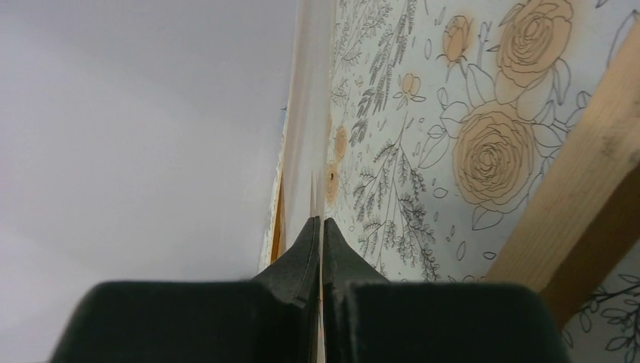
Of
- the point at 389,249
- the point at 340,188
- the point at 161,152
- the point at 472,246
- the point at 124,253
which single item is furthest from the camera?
the point at 124,253

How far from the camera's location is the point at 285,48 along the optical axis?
0.444m

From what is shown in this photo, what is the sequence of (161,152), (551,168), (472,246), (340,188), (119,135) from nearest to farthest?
(551,168)
(472,246)
(340,188)
(119,135)
(161,152)

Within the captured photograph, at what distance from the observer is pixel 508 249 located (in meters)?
0.106

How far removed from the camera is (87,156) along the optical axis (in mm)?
489

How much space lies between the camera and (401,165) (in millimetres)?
182

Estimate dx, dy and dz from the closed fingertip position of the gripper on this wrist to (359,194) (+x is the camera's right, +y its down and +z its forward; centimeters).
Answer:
(2.7, -1.2, 8.4)

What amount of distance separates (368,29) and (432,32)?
7.9 centimetres

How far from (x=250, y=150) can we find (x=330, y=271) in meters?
0.485

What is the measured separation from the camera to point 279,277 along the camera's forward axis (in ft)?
0.264

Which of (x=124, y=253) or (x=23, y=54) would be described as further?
(x=124, y=253)

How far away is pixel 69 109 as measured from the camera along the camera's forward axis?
0.437m

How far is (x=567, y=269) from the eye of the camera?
86 mm

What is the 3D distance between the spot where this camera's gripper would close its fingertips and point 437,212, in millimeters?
54

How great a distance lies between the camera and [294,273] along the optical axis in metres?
0.083

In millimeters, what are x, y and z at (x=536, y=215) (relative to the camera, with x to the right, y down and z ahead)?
(63, 9, 95)

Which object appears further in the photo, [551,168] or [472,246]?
[472,246]

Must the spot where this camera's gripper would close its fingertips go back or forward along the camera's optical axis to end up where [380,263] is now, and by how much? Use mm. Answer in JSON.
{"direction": "forward", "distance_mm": 53}

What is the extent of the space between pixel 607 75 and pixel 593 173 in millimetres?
24

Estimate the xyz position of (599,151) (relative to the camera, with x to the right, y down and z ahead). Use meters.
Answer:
(0.067, -0.008, 0.078)

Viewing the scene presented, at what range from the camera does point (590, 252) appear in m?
0.081

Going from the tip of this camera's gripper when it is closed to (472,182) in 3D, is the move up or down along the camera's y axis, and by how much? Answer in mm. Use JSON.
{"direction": "up", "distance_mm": 19}

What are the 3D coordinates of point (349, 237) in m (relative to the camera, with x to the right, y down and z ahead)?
(0.020, 0.039, 0.250)

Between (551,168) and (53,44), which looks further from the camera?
(53,44)

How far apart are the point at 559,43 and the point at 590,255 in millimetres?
62

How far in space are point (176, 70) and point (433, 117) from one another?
1.289 ft

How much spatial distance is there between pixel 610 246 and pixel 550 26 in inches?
2.65
